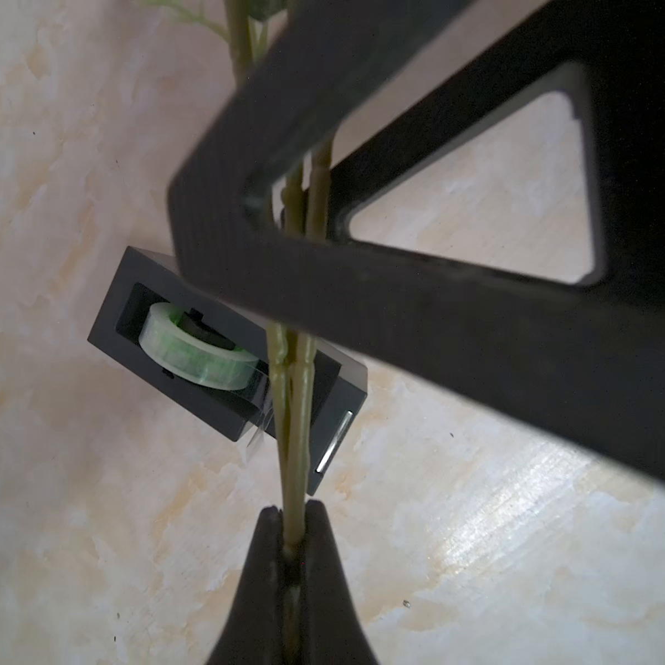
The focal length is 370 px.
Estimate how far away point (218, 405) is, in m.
0.147
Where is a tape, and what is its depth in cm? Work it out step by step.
Position in the image: (192, 354)
Endpoints: (145, 320), (246, 386)
Apparent size = √((246 - 145)² + (386 - 320)²) = 121 px
Actual size ≈ 4.6 cm
Depth = focal length × actual size / apparent size = 370 × 4.6 / 121 = 14.1 cm
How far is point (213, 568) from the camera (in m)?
0.210
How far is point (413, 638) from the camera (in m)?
0.188
